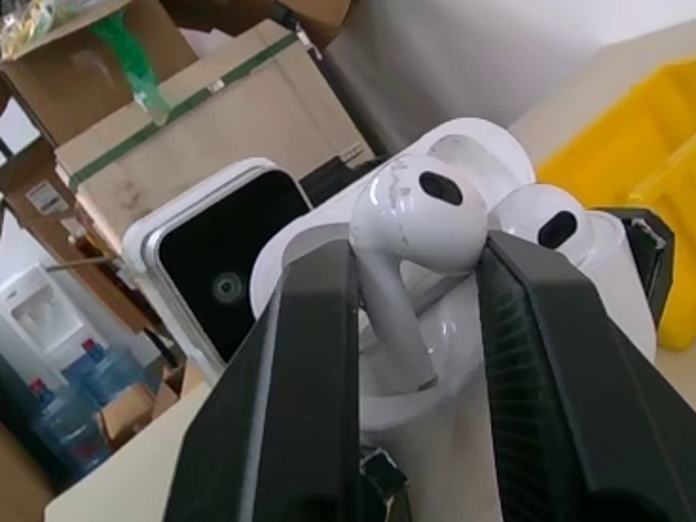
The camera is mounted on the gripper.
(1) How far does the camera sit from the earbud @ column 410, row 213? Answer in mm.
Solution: 95 mm
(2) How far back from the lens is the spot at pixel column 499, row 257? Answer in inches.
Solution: 3.5 in
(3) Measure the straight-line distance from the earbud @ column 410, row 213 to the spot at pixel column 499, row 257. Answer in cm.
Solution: 1.3 cm
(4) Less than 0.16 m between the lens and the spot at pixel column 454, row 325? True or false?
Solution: true
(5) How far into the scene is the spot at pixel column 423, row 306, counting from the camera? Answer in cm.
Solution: 10.4 cm
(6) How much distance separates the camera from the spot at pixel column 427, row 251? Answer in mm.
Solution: 94 mm
